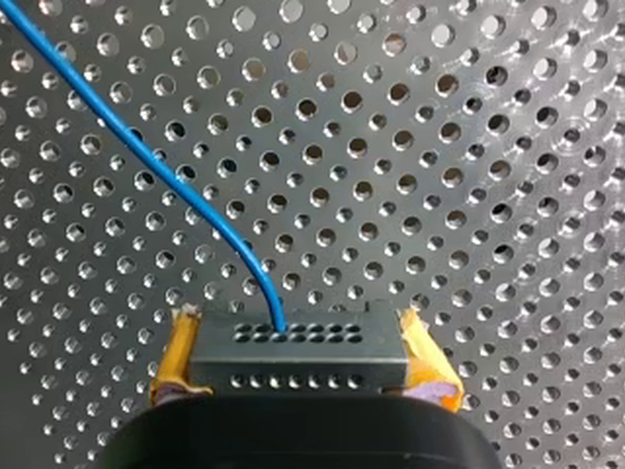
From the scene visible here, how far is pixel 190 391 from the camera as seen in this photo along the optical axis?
109 mm

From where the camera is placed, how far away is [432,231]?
0.277 metres

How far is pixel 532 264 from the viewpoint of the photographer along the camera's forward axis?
0.931 ft

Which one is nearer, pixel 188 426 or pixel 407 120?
pixel 188 426

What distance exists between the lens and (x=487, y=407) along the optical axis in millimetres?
309

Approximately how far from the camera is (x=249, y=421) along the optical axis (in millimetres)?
80

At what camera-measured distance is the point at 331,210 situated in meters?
0.275

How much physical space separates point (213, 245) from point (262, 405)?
20.5 cm

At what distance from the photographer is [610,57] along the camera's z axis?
0.250 metres

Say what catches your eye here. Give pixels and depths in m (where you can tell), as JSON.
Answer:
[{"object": "black connector", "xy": [299, 356], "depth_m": 0.109}, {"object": "blue cable", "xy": [165, 165]}]

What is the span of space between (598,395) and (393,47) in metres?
0.202

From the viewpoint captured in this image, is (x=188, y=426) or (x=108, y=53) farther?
(x=108, y=53)

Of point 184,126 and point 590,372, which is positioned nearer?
point 184,126

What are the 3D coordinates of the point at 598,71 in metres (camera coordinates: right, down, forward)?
(0.118, -0.067, 0.252)

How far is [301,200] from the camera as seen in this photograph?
27.4cm

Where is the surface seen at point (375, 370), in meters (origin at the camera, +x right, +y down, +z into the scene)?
(0.012, 0.025, 0.108)

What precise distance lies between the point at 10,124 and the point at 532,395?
28.7 centimetres

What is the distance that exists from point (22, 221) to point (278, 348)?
219mm
